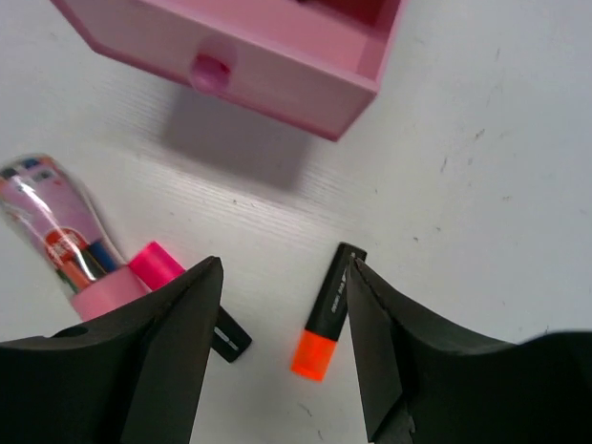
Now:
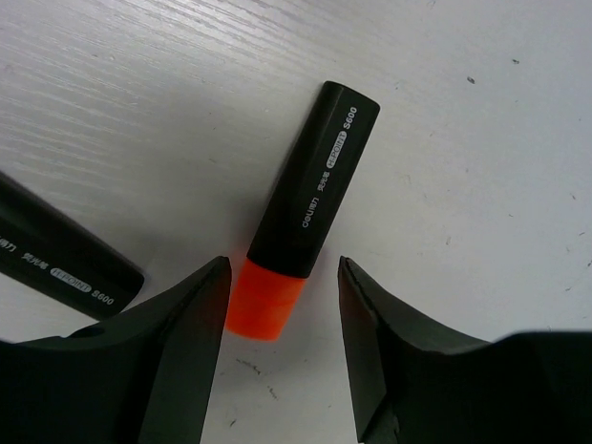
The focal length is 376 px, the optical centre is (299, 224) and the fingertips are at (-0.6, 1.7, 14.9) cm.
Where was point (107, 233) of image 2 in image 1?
[233, 313]
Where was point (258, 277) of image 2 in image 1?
[310, 339]
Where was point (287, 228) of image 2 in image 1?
[324, 311]
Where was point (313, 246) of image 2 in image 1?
[339, 322]
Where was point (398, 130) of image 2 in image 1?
[380, 264]
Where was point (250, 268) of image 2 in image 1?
[306, 335]
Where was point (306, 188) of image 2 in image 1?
[333, 291]
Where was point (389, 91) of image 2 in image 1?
[372, 246]
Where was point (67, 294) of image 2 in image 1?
[217, 341]
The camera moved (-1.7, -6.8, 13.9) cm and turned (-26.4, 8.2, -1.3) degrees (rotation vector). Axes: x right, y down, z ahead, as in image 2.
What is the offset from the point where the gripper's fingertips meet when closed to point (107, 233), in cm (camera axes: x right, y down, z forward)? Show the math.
In image 1: (233, 313)
Lens distortion: small
Without the rotation = (233, 313) rotated by (26.4, -8.2, 1.3) degrees = (175, 134)
Disparity in y = 134 − 233 = -99 px
Pixels from centre = 134 − 224 = -90 px
Depth = (focal length × move down − pixels from centre × move ahead) ÷ disparity = (376 × (-6.8) − (-90) × 13.9) ÷ (-99) = (-2556.8 − (-1251)) ÷ (-99) = -1305.8 ÷ (-99) = 13.2 cm
Right of the camera = (x − centre x) × depth ÷ focal length = (107 − 299) × 13.2 ÷ 376 = -6.7 cm
Down from the camera = (y − centre y) × depth ÷ focal length = (233 − 224) × 13.2 ÷ 376 = 0.3 cm
From the fingertips = (right, down, depth) − fingertips = (-6.7, 0.3, 13.2) − (-0.6, 1.7, 14.9) = (-6.1, -1.4, -1.7) cm
Between the fingers? no
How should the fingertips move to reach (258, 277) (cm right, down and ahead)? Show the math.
In image 1: (310, 339)
Lens distortion: small
Without the rotation = (310, 339) rotated by (26.4, -8.2, 1.3) degrees = (255, 161)
Disparity in y = 161 − 277 = -116 px
Pixels from centre = 161 − 224 = -63 px
Depth = (focal length × move down − pixels from centre × move ahead) ÷ disparity = (376 × (-6.8) − (-63) × 13.9) ÷ (-116) = (-2556.8 − (-875.7)) ÷ (-116) = -1681.1 ÷ (-116) = 14.5 cm
Right of the camera = (x − centre x) × depth ÷ focal length = (258 − 299) × 14.5 ÷ 376 = -1.6 cm
Down from the camera = (y − centre y) × depth ÷ focal length = (277 − 224) × 14.5 ÷ 376 = 2.0 cm
From the fingertips = (right, down, depth) − fingertips = (-1.6, 2.0, 14.5) − (-0.6, 1.7, 14.9) = (-1.0, 0.3, -0.4) cm
Between the fingers? yes
